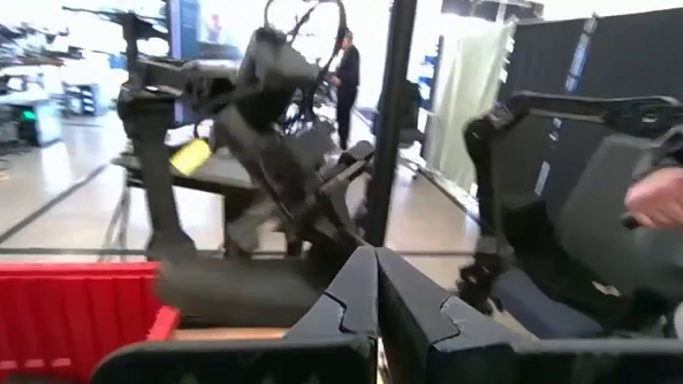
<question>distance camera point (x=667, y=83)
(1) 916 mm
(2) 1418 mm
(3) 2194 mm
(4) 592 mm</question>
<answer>3</answer>
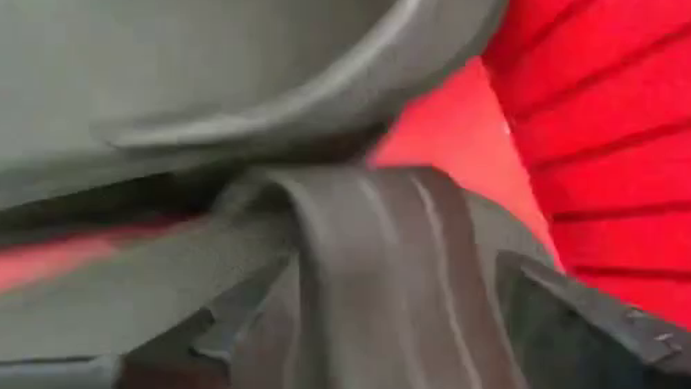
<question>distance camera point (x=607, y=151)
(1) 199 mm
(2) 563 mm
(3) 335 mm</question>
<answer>1</answer>
